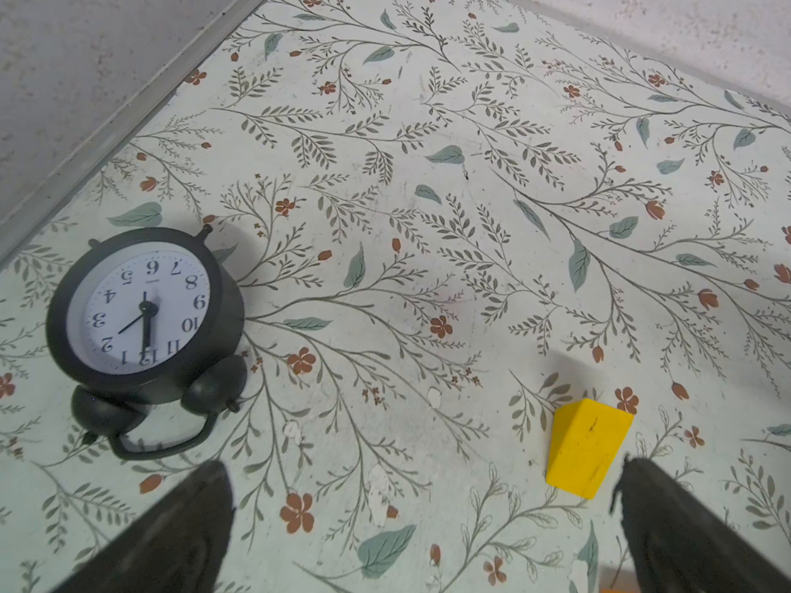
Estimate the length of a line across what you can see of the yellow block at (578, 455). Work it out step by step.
Real span ≈ 5.7 cm
Edges: (565, 491), (599, 402)
Apparent span = √((599 − 565)² + (491 − 402)²) = 95 px
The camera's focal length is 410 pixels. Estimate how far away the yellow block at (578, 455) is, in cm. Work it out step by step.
Depth = focal length × real span ÷ apparent span = 410 × 5.7 ÷ 95 = 24.6 cm
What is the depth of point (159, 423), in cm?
23.4
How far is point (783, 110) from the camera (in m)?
0.415
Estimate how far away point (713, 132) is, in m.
0.385
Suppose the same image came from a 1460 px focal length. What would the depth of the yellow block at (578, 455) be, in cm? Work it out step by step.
Depth = focal length × real span ÷ apparent span = 1460 × 5.7 ÷ 95 = 87.6 cm
